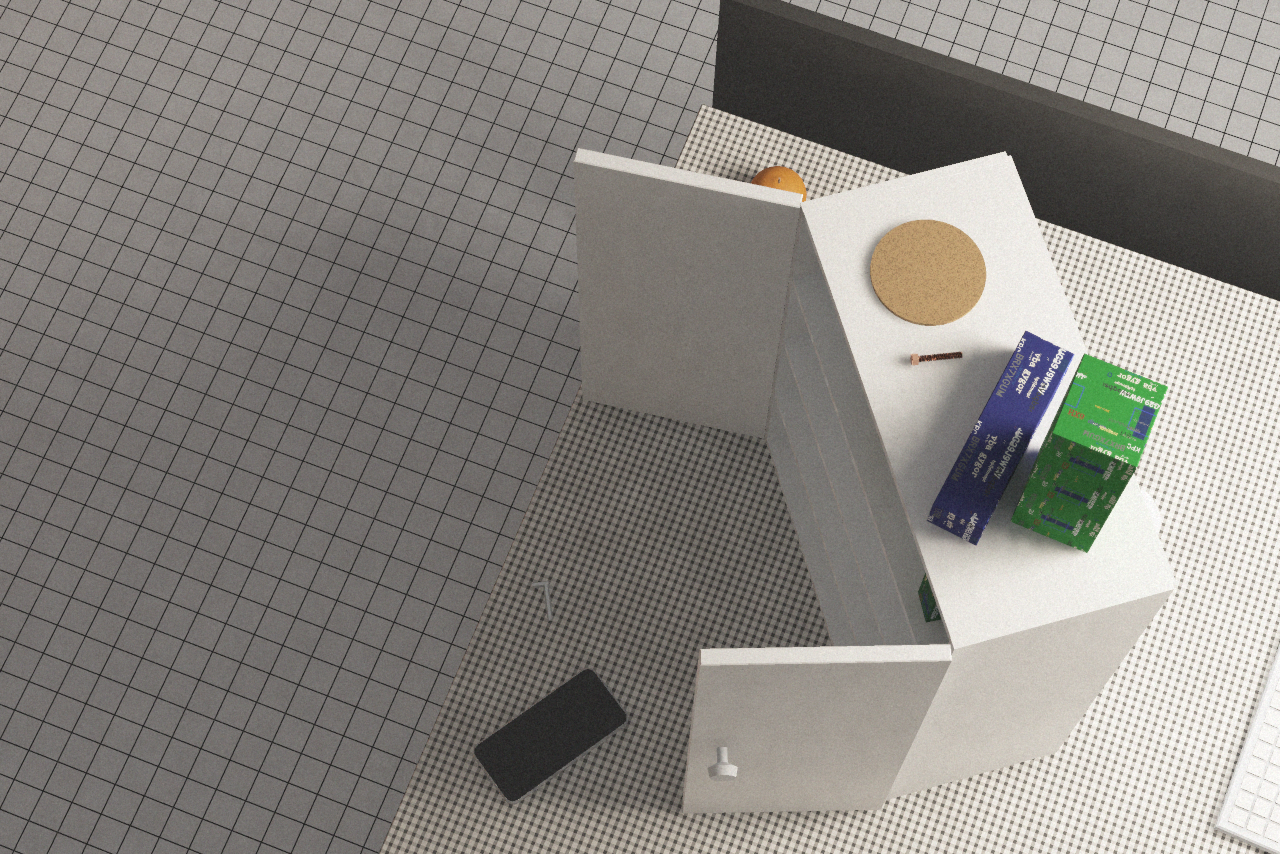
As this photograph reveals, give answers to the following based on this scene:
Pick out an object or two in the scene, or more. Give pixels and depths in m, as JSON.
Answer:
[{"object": "hex key", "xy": [547, 597], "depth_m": 2.461}]

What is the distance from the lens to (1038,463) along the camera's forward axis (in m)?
1.792

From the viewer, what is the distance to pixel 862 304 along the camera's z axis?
1991 millimetres

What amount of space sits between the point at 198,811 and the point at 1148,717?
126.5cm

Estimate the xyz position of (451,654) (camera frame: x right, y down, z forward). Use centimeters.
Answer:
(-25.1, 30.4, 308.8)

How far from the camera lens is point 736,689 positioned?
1940mm

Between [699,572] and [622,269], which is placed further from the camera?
[699,572]

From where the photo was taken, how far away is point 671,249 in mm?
2158

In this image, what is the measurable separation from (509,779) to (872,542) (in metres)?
0.475

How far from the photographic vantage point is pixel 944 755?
2.260 m

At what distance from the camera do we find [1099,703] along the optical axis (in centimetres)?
242.8

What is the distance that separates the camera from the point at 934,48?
344.3 cm

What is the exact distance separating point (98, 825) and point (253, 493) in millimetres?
490

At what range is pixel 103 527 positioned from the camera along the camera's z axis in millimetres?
3150

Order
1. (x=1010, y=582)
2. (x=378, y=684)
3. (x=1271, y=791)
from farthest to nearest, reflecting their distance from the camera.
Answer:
(x=378, y=684), (x=1271, y=791), (x=1010, y=582)

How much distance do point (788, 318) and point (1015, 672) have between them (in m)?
0.426

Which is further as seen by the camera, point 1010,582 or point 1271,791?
point 1271,791

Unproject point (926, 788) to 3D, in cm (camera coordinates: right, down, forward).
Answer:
(29.6, 37.3, 239.0)
